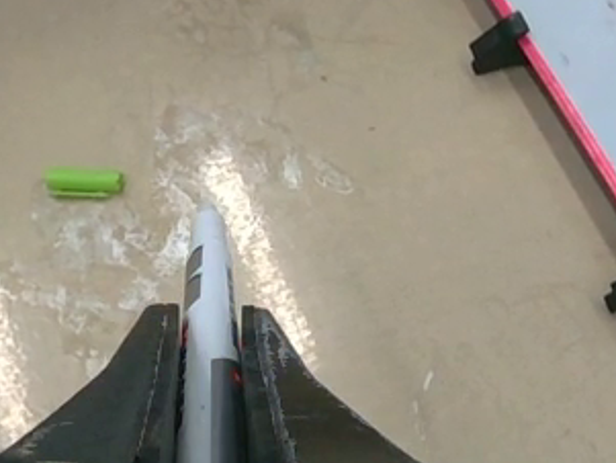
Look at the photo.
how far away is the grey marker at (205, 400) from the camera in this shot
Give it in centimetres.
11.6

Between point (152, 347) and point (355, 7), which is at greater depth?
point (355, 7)

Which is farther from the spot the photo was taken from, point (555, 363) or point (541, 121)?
point (541, 121)

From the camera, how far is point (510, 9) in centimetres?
43.8

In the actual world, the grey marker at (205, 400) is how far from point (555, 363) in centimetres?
29.3

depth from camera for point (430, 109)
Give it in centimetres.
44.3

